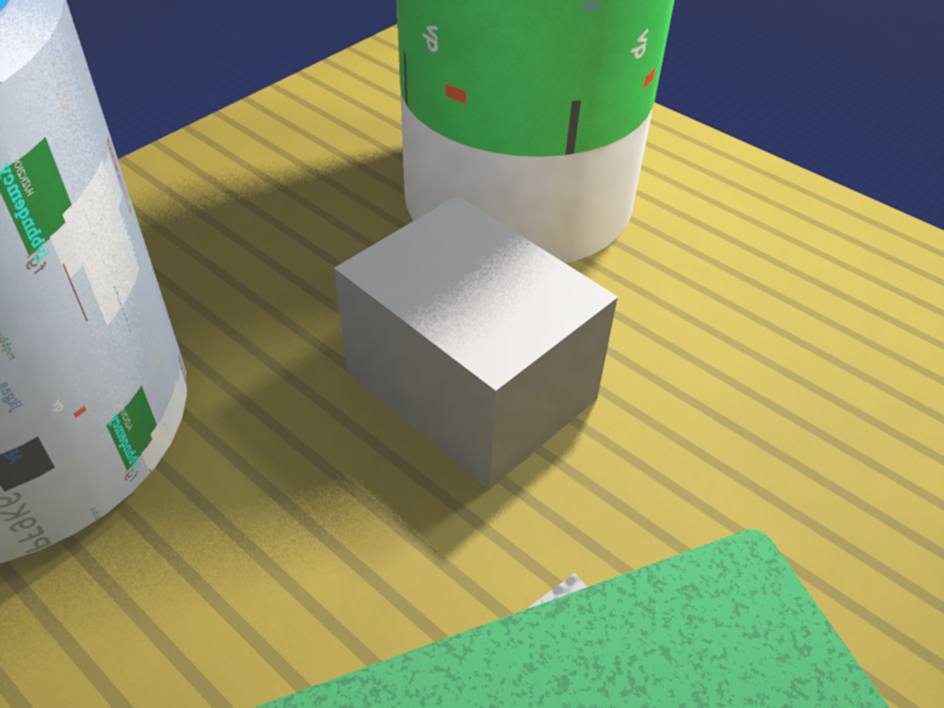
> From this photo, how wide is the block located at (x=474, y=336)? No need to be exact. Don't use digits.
Seven centimetres.
